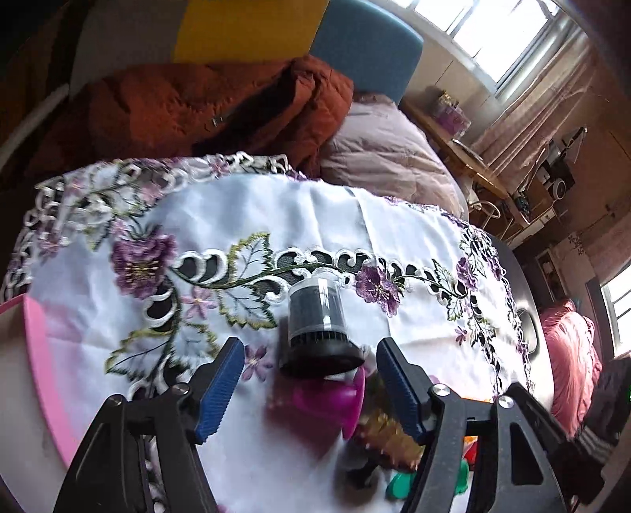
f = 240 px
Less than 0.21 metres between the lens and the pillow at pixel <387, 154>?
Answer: no
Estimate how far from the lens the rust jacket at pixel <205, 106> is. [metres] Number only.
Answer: 0.340
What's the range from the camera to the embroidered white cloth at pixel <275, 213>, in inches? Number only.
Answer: 9.7
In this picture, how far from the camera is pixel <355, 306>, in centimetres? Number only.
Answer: 23.2
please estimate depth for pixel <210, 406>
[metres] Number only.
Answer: 0.074
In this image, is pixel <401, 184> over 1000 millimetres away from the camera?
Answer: no
